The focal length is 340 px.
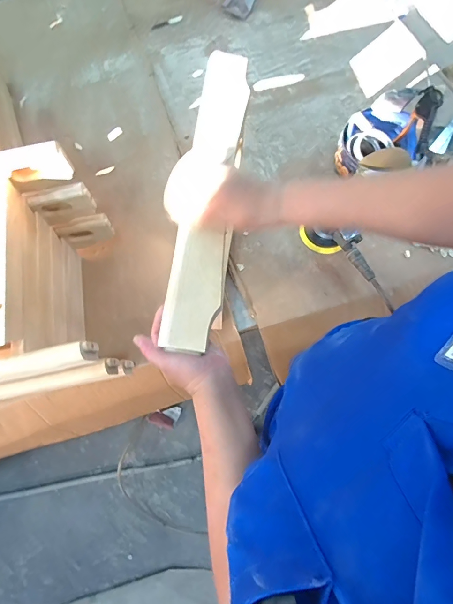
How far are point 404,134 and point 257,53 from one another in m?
0.512

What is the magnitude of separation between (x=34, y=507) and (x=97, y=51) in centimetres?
158.9

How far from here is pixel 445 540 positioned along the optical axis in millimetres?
144

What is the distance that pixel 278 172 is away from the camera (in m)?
0.882

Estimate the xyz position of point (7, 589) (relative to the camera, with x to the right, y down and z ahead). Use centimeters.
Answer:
(-78.1, 102.6, 123.1)

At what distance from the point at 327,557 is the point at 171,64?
1.182 metres

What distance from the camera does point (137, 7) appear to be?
1.089 metres

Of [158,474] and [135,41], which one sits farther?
[158,474]

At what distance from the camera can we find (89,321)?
29.40 inches

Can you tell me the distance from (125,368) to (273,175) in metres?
0.589

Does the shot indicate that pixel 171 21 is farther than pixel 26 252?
Yes

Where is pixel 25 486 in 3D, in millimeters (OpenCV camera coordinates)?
(-767, 704, 1316)

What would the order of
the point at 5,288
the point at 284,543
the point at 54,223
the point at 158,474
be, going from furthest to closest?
the point at 158,474 → the point at 54,223 → the point at 5,288 → the point at 284,543

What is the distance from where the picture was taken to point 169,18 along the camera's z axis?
1.060 m

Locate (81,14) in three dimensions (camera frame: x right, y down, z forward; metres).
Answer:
(-0.456, -0.905, 1.086)

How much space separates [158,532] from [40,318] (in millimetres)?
1057

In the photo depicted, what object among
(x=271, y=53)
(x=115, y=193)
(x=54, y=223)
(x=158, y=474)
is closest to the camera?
(x=54, y=223)

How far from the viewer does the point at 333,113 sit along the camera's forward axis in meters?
0.915

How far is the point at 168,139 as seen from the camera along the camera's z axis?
912 mm

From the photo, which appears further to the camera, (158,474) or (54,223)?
(158,474)

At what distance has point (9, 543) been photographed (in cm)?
126.9

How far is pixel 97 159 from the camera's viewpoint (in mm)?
910
